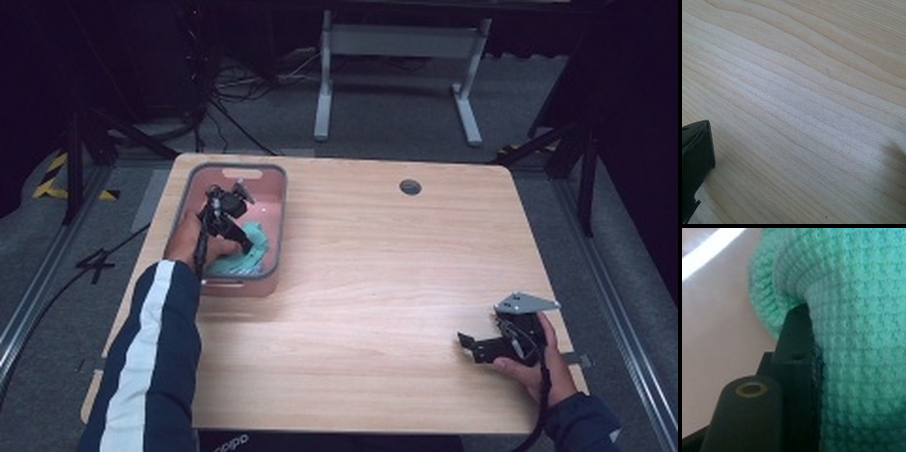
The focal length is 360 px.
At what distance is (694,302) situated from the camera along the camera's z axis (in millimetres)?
146

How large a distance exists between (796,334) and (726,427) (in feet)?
0.106

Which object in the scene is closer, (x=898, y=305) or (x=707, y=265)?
(x=898, y=305)

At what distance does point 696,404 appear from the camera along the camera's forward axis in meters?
0.147

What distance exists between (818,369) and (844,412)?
12mm

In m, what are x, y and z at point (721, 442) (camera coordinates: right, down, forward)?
(-0.012, 0.017, 0.062)

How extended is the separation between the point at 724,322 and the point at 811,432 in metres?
0.076

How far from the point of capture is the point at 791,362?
0.079 meters

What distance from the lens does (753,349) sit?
0.477 feet

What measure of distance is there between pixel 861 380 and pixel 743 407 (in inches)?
1.03

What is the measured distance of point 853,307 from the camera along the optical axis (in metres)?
0.079

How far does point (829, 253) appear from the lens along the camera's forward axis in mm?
80

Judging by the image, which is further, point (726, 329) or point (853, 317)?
point (726, 329)

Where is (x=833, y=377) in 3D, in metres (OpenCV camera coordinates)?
(0.009, 0.009, 0.082)

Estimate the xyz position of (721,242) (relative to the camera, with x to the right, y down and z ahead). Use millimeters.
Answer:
(-27, -38, 145)

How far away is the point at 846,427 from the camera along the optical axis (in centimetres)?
8.1

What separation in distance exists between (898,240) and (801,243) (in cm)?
2.2

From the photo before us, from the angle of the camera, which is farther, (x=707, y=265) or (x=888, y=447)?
(x=707, y=265)

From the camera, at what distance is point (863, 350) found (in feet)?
0.258

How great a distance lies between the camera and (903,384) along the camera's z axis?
0.256ft
